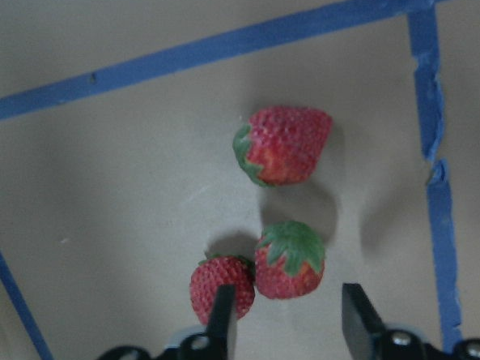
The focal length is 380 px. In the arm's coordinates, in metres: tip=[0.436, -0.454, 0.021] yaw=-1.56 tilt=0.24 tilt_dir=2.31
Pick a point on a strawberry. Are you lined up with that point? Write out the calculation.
Strawberry: at (278, 147)
Going straight down, the gripper lands at: (294, 277)
Gap right in the image ~ -0.002 m
Gap up in the image ~ 0.070 m
Image right, in the arm's axes = (cos(yaw), sin(yaw)) = (cos(-1.56), sin(-1.56)) = (0.011, -1.000)
Image up, in the arm's axes = (-sin(yaw), cos(yaw)) = (1.000, 0.011)
Move = gap right * image right + gap up * image up = -0.002 * (0.011, -1.000) + 0.070 * (1.000, 0.011) = (0.070, 0.003) m
Goal = tip + move = (0.436, -0.454) + (0.070, 0.003) = (0.506, -0.451) m
Length of the move = sqrt(0.070**2 + 0.003**2) = 0.070 m
Lined up (within 0.02 m)? 0.070 >= 0.02, so no
